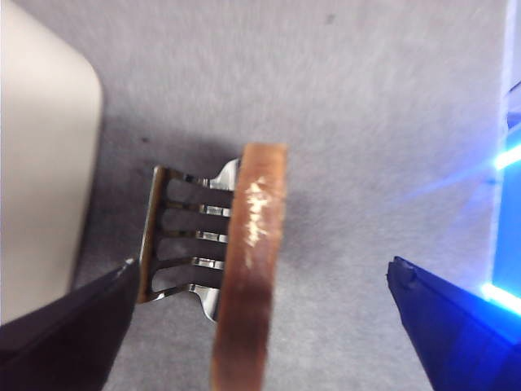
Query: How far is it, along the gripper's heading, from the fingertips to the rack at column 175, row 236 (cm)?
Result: 13.3
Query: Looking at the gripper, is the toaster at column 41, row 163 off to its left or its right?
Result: left
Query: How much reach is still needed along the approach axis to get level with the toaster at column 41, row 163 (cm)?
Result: 9.0
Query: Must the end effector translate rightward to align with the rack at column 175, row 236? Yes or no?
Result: No.
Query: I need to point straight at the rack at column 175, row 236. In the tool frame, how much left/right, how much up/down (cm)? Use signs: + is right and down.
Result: -6.8, 5.4
